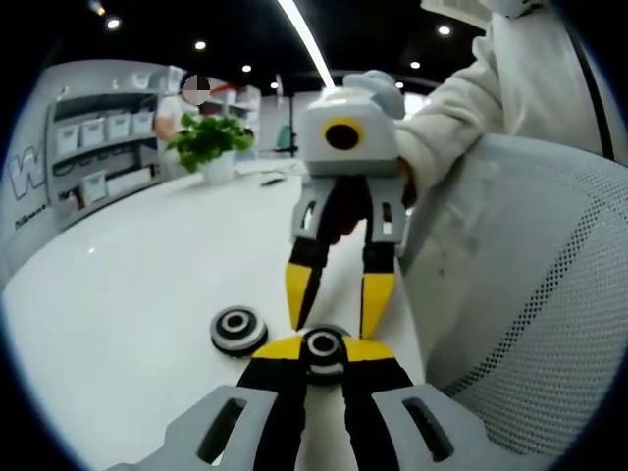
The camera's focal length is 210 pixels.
Where along the depth axis is the wheel @ (324, 345), counting from the camera?
12.3 centimeters.
Quick sanity check: the spot at pixel (296, 113) more than 200 centimeters out from the camera?
Yes.
Give me the depth of the spot at pixel (227, 251).
26.1 centimeters.
How much distance lies between the wheel @ (324, 345) and the spot at pixel (471, 334), point to point?
13.7 centimeters.
Which of these is closer to the viewer: the spot at pixel (167, 184) or the spot at pixel (471, 334)?
The spot at pixel (471, 334).
Compute the depth of the spot at pixel (488, 321) in camera coordinates.
12.6 centimeters.
